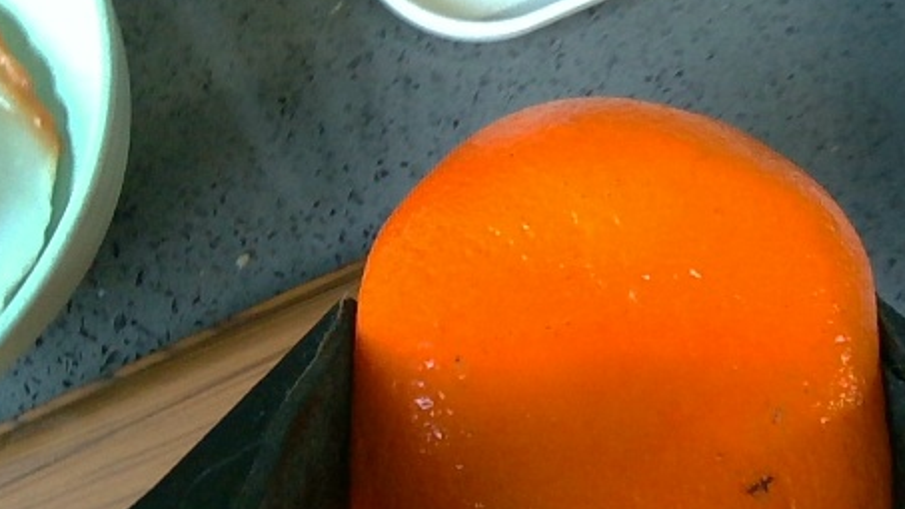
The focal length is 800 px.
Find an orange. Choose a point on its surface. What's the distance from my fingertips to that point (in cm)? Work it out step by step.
Where the fingertips would meet: at (598, 325), depth ≈ 10.2 cm
Orange: at (620, 394), depth ≈ 8.4 cm
Forward = object depth − fingertip depth = 8.4 − 10.2 = -1.8 cm
Right of the fingertips ≈ 0.1 cm
Down from the fingertips ≈ 0.4 cm
Distance = √(forward² + right² + down²) = √((-1.8)² + 0.1² + 0.4²) = 1.8 cm
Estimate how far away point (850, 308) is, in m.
0.09
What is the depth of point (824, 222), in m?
0.09
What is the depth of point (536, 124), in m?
0.10
